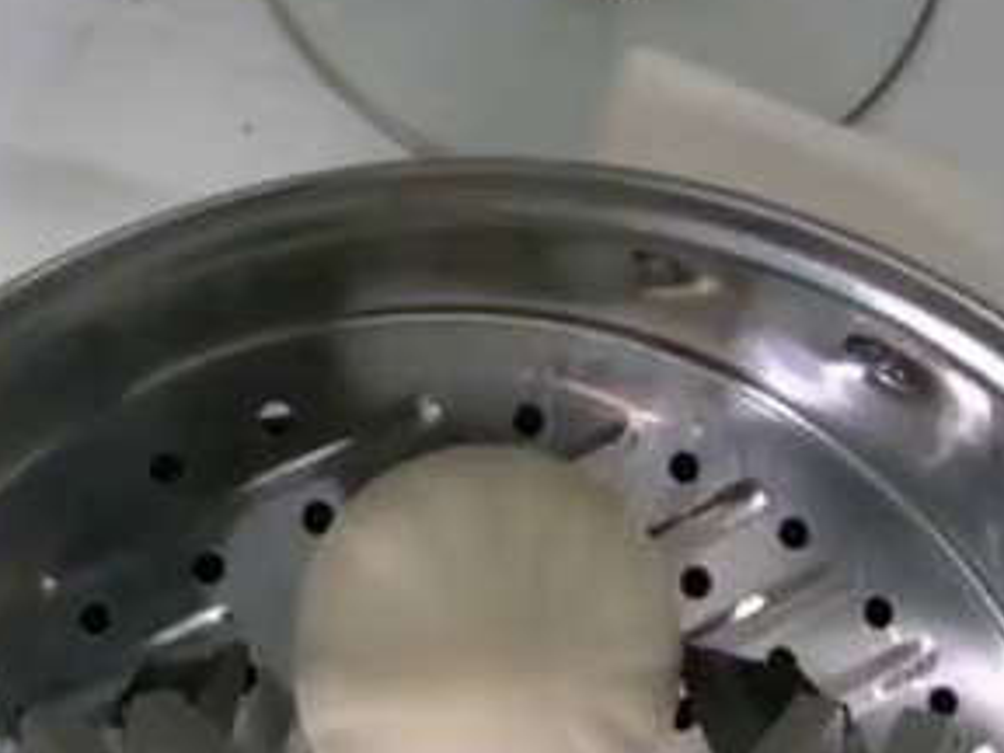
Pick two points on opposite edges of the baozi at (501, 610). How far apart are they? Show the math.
Physical size ≈ 8.1 cm
Opposite edges: (294, 610), (681, 610)
Size in the image = 681 − 294 = 387 px
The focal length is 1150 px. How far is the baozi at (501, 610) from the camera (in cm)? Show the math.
Distance = focal length × physical size ÷ size in the image = 1150 × 8.1 ÷ 387 = 24.1 cm
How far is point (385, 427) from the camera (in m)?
0.245
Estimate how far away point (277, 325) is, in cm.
23.0
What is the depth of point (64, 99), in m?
0.406
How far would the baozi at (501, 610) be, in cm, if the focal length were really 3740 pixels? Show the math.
Distance = focal length × physical size ÷ size in the image = 3740 × 8.1 ÷ 387 = 78.3 cm
